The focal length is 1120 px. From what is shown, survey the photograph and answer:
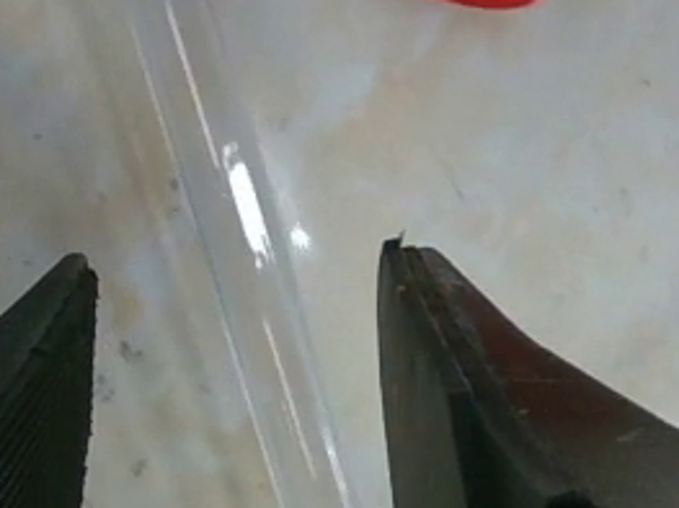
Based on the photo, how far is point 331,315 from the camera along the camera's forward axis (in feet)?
0.662

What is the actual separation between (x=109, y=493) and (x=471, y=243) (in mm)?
83

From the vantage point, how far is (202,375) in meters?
0.188

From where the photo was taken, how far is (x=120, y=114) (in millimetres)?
172

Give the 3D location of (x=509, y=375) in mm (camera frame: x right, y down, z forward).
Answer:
(16, 11, 109)

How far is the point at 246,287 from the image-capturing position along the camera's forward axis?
0.190m

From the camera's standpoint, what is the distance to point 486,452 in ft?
0.319

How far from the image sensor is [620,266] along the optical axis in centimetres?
24.5

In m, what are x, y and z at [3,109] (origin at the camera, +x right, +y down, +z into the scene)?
(-0.050, -0.021, 0.161)

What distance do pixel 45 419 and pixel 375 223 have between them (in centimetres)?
10.6

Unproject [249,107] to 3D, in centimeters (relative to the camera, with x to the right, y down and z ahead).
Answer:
(-1.6, -2.5, 18.6)

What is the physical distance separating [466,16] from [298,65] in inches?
1.54

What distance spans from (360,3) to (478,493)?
115 millimetres

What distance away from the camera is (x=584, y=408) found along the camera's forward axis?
10.1 centimetres

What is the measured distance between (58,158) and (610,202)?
0.124 metres

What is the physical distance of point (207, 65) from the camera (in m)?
0.180

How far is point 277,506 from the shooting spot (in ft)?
0.658
